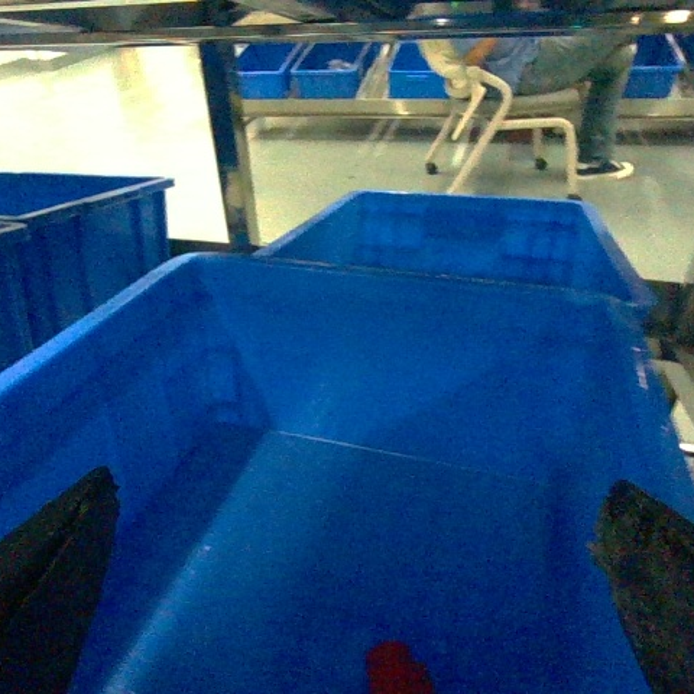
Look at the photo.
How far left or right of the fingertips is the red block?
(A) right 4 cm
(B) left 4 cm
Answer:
(A) right 4 cm
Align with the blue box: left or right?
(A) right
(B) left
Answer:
(B) left
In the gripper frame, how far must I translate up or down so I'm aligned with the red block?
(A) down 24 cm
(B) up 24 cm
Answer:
(A) down 24 cm
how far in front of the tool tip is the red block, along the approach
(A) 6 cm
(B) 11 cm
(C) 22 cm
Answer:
(B) 11 cm
